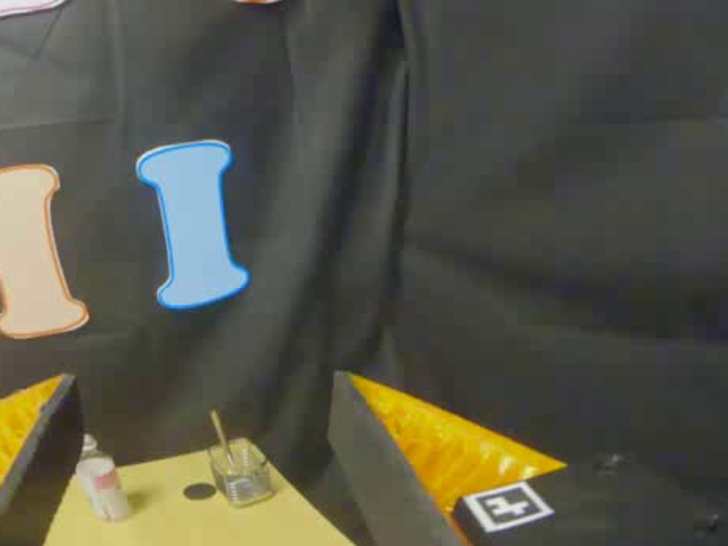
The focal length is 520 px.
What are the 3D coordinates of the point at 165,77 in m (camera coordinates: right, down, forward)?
(-0.304, -0.349, 0.691)

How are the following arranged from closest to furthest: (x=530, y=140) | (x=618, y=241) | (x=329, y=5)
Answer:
(x=618, y=241) → (x=530, y=140) → (x=329, y=5)

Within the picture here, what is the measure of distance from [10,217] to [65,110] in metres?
0.21

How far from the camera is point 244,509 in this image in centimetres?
72.2

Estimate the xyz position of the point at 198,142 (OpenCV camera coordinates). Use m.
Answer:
(-0.261, -0.236, 0.745)

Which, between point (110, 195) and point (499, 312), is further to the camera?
point (499, 312)

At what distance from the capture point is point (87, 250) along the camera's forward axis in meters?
0.69

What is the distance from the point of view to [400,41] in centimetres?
89.7

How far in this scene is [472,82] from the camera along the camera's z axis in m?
0.78

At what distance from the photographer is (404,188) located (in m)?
0.95

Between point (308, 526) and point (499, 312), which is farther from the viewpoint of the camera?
point (499, 312)

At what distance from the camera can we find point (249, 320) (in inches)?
34.15

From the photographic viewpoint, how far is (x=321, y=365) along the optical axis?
0.96 m

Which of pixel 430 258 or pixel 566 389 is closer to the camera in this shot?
pixel 566 389

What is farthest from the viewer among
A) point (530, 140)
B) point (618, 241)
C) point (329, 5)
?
point (329, 5)

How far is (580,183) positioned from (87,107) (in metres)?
0.75

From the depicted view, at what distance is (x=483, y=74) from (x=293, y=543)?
85.5 centimetres

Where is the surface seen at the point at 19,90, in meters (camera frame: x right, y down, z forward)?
(-0.505, -0.300, 0.570)

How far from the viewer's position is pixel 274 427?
94.4 cm

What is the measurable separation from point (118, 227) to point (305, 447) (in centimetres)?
62.8

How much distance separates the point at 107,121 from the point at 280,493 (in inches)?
29.25

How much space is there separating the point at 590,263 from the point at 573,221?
0.07 metres

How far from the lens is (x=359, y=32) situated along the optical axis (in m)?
0.84
